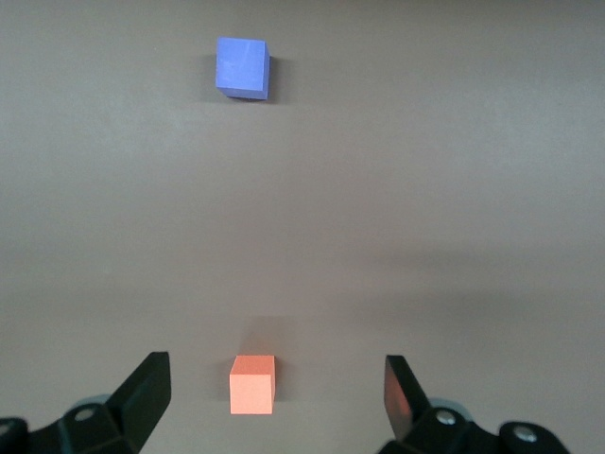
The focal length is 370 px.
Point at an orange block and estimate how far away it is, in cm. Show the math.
Location: (252, 384)
Opposite edges: (252, 355), (252, 414)
Size in pixels = 414 - 355 = 59 px
True size: about 8.4 cm
Distance from the camera = focal length * true size / size in pixels = 370 * 8.4 / 59 = 52.7 cm
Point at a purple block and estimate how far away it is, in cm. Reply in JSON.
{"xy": [243, 67], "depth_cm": 45.9}
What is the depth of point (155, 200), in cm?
54.1
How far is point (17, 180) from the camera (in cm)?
53.3
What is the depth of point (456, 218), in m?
0.55
